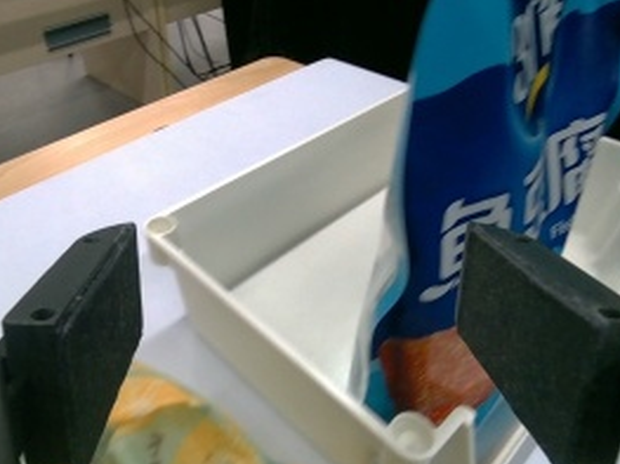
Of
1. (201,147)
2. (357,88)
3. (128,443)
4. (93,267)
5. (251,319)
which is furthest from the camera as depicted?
(357,88)

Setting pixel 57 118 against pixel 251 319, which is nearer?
pixel 251 319

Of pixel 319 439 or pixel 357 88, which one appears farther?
pixel 357 88

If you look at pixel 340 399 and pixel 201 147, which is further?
pixel 201 147

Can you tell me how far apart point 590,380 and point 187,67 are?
188.5 cm

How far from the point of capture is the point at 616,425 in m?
0.079

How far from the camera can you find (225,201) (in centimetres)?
32.5

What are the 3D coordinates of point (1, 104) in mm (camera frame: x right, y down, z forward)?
(-1172, -485, 1808)

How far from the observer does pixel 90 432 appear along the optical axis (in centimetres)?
7.5

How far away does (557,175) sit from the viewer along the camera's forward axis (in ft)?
0.759

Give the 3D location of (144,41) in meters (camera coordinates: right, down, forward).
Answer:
(-0.536, -0.621, 1.601)

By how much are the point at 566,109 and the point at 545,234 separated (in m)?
0.057

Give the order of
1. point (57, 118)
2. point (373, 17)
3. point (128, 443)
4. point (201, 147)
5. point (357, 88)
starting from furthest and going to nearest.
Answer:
point (57, 118) > point (373, 17) > point (357, 88) > point (201, 147) > point (128, 443)

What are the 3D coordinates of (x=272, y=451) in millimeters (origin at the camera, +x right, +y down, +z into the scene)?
(-20, 115, 269)

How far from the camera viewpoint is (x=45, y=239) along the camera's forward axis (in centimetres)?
39.0

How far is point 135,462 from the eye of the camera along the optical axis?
0.188 meters

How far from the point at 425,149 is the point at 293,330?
0.199m

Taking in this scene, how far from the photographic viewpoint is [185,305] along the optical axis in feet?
1.044

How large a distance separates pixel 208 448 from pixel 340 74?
542 millimetres

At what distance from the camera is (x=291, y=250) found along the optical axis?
393mm

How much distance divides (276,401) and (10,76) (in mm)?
2244

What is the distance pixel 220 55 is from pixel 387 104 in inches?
66.83

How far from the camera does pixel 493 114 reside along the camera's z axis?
6.54 inches
